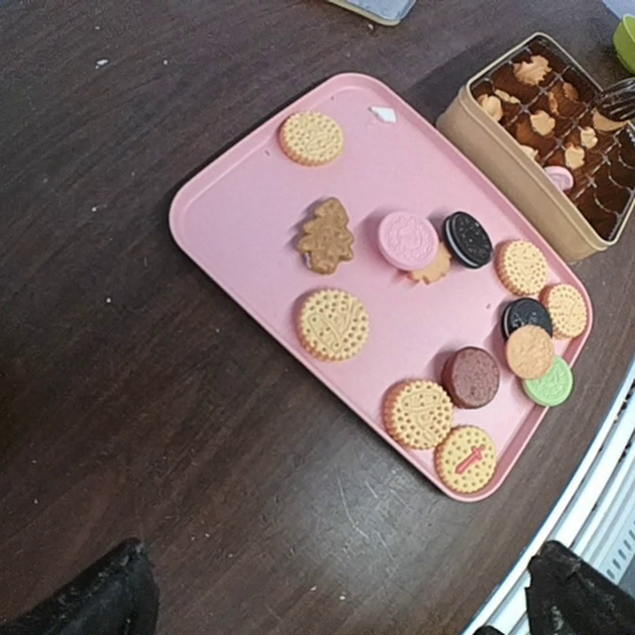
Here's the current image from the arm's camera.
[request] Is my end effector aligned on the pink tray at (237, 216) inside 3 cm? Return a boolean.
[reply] false
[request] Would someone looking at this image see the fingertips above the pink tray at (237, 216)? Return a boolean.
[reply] false
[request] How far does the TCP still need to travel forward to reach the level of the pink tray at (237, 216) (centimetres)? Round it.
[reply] 24
